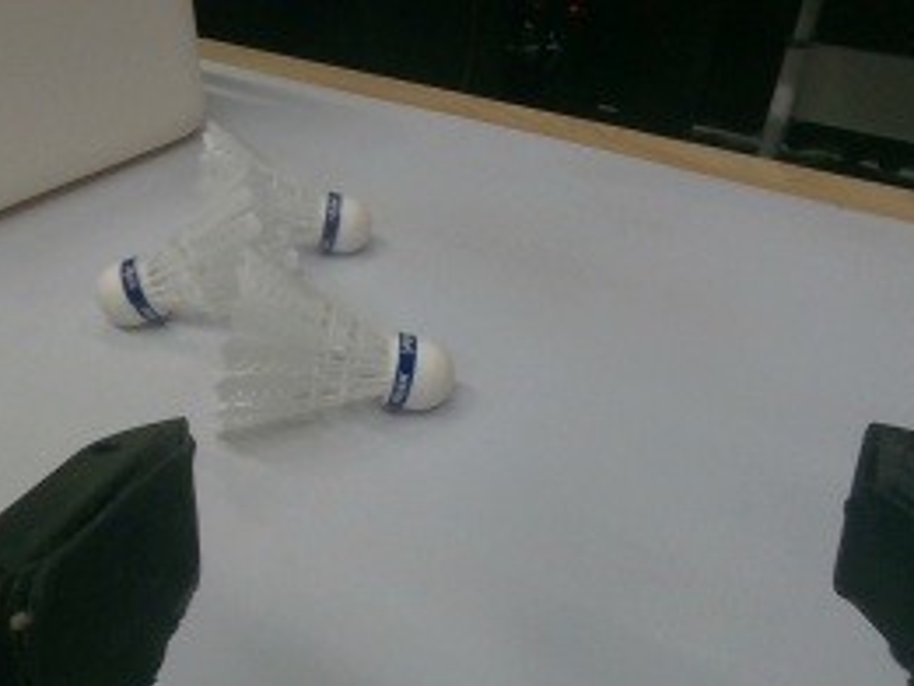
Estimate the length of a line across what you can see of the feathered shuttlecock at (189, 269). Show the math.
Actual size ~ 3.4 cm
Opposite edges: (172, 241), (220, 318)
Size in pixels = sqrt((220 - 172)**2 + (318 - 241)**2) = 91 px
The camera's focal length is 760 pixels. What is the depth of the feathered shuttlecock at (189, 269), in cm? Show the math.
Distance from the camera = focal length * actual size / size in pixels = 760 * 3.4 / 91 = 28.4 cm
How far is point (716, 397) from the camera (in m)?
0.289
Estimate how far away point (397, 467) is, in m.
0.256
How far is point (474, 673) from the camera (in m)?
0.200
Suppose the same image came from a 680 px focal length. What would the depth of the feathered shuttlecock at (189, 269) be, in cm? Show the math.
Distance from the camera = focal length * actual size / size in pixels = 680 * 3.4 / 91 = 25.4 cm
